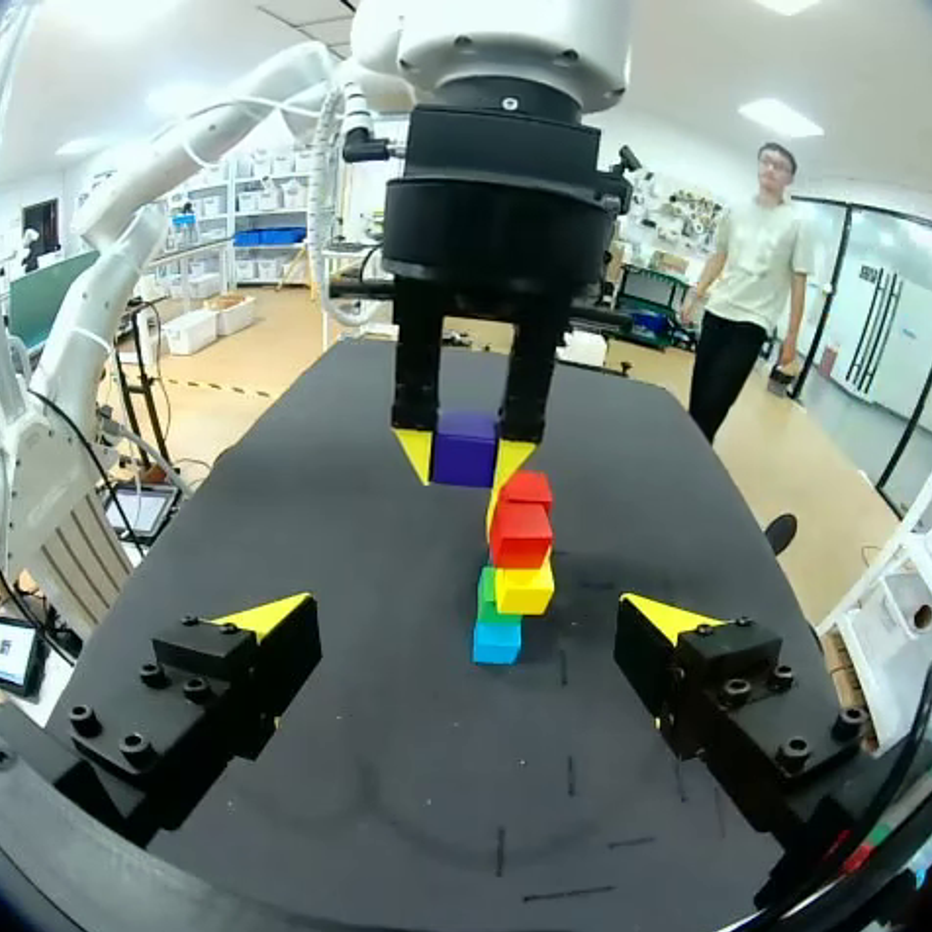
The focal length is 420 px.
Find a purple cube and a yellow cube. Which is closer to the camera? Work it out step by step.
Purple cube: at (463, 461), depth ~ 21.1 cm
Yellow cube: at (523, 592), depth ~ 24.1 cm
Compare the depths: 21.1 < 24.1
Answer: purple cube
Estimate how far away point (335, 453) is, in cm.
46.3
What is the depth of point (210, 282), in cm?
309.3
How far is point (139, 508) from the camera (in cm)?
77.2
